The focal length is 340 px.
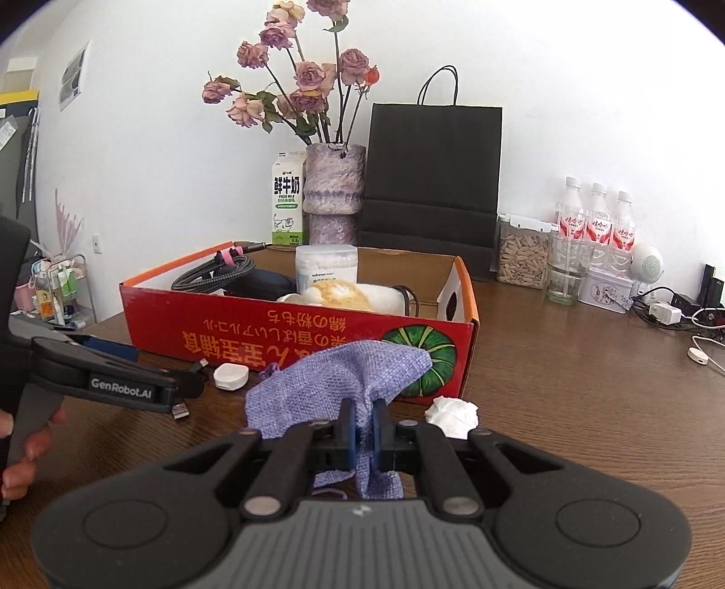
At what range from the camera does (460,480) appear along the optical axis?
6.4 cm

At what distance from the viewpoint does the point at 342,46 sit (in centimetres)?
59.9

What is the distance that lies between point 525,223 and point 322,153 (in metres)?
0.409

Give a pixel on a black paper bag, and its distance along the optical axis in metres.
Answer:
[431, 181], 0.572 metres

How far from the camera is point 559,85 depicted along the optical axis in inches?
18.92

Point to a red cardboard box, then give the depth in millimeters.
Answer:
(289,334), 247 millimeters

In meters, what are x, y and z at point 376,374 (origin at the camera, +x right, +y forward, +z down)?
(0.006, 0.144, 0.020)

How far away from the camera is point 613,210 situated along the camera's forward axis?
1.727 ft

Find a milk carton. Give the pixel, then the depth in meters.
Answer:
(285, 200), 0.700 meters

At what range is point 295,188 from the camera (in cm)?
68.8

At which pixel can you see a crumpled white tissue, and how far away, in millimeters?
(453, 415), 204 millimeters

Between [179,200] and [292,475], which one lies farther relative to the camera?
[179,200]

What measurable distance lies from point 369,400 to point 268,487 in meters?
0.080

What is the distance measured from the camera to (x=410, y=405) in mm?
249

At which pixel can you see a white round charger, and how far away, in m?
(231, 376), 0.254 m

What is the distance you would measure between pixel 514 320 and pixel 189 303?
0.391 meters

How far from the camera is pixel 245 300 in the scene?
9.54 inches

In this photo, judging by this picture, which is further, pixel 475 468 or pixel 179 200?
pixel 179 200

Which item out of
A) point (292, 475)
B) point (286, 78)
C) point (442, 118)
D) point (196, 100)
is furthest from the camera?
point (196, 100)

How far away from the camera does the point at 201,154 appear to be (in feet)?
2.763

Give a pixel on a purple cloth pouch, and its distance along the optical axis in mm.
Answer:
(343, 384), 150 mm

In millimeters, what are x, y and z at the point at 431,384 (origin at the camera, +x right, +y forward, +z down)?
(50, 240, 42)

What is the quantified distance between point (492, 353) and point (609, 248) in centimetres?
45.5
